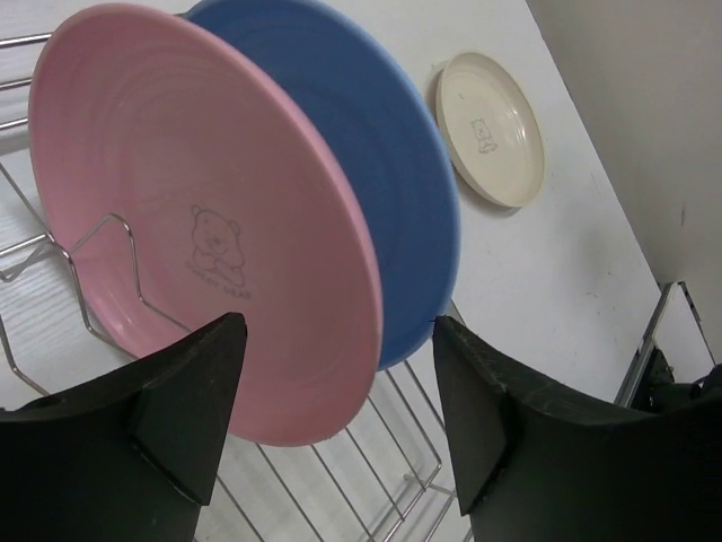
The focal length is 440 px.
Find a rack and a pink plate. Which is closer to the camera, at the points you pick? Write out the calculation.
Rack: at (354, 486), depth ≈ 35.0 cm
Pink plate: at (159, 129), depth ≈ 18.2 cm
Comparison: 18.2 < 35.0
Closer: pink plate
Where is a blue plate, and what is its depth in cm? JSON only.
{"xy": [362, 102], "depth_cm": 18.5}
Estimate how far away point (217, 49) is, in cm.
13.7
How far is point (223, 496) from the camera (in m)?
0.289
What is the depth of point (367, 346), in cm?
15.9
